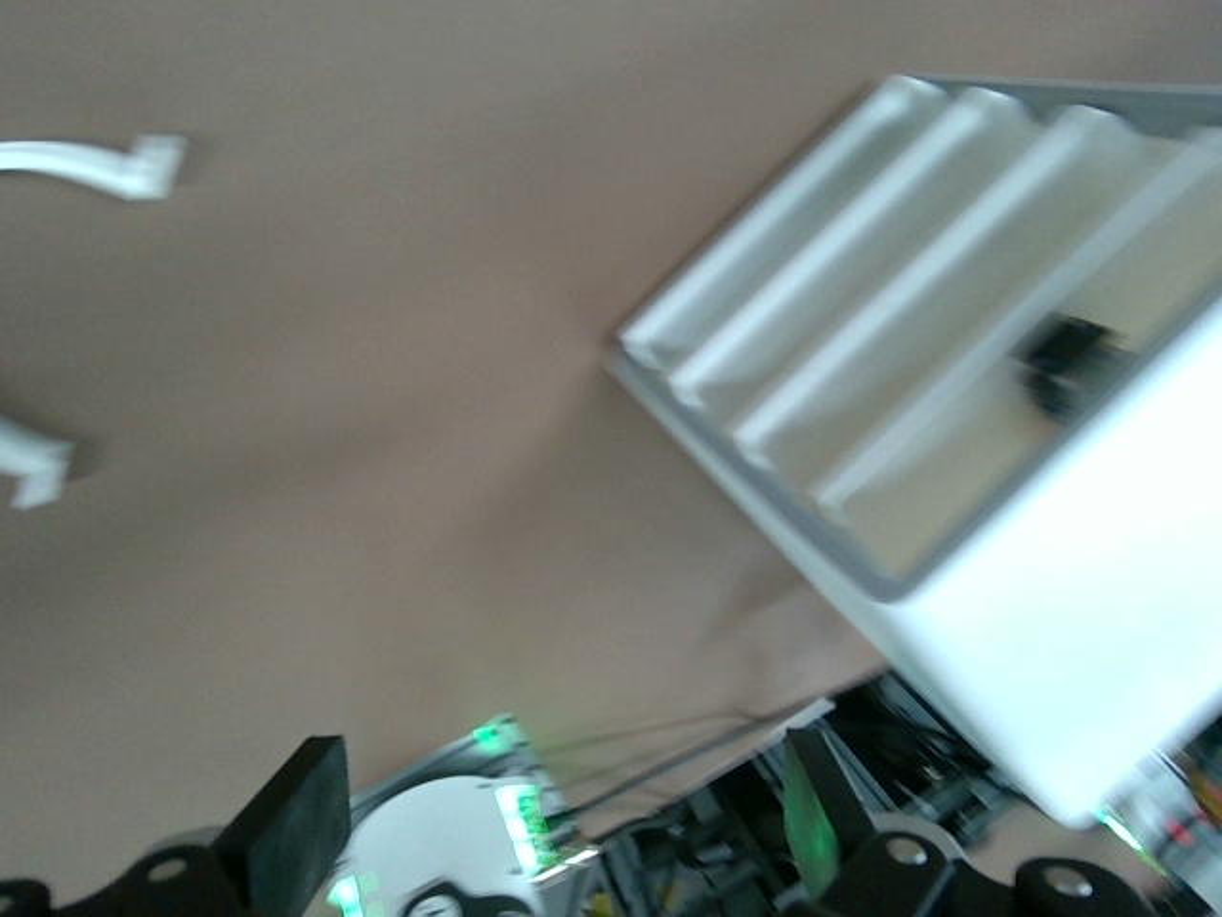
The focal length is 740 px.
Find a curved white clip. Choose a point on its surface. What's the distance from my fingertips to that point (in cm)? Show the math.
Where the fingertips would meet: at (570, 746), depth ≈ 16.4 cm
Curved white clip: at (35, 459), depth ≈ 37.2 cm
Ahead = object depth - fingertip depth = 37.2 - 16.4 = 20.8 cm
Right of the fingertips ≈ -28.5 cm
Down from the fingertips ≈ -6.6 cm
Distance = √(ahead² + right² + down²) = √(20.8² + (-28.5)² + (-6.6)²) = 35.9 cm
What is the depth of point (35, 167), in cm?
33.1
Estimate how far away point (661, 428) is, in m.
0.555
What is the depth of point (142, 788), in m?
0.516
